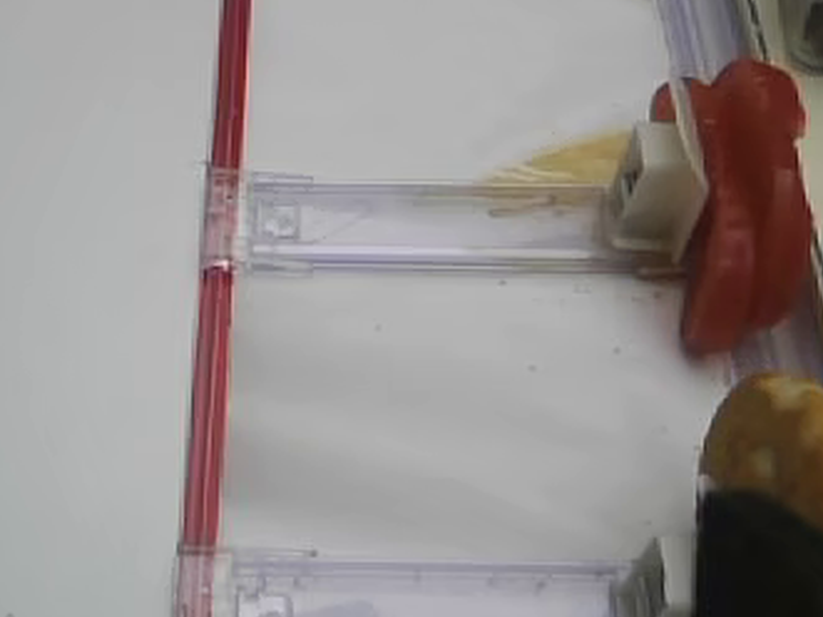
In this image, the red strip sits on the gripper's left.
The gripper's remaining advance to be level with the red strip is 9.7 inches.
